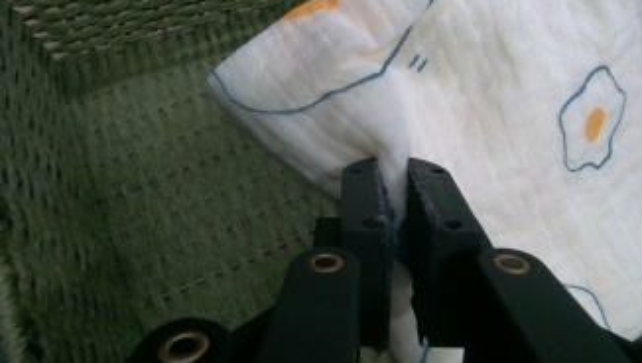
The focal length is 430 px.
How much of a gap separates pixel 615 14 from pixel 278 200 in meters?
0.217

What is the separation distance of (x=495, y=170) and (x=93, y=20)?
298 millimetres

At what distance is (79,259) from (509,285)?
0.215 meters

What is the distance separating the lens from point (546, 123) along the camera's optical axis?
123 mm

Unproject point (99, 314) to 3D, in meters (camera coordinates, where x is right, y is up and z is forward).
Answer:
(-0.105, -0.063, 0.214)

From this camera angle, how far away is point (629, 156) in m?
0.145

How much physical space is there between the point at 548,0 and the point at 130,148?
0.271 meters

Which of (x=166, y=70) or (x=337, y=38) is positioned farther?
(x=166, y=70)

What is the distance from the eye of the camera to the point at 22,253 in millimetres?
170

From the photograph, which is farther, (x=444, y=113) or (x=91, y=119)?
(x=91, y=119)

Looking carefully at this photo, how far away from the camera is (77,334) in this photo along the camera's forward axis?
0.185 meters

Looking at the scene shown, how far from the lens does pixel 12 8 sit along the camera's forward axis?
273mm

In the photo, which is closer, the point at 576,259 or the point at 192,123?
the point at 576,259

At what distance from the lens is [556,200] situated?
0.127 metres

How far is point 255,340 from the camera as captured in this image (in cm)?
6.4

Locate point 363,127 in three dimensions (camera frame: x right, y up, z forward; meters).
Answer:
(0.010, 0.012, 0.096)

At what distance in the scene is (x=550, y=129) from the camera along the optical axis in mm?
123

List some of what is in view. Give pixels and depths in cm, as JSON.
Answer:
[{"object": "white printed cloth", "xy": [526, 87], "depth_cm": 11.7}]
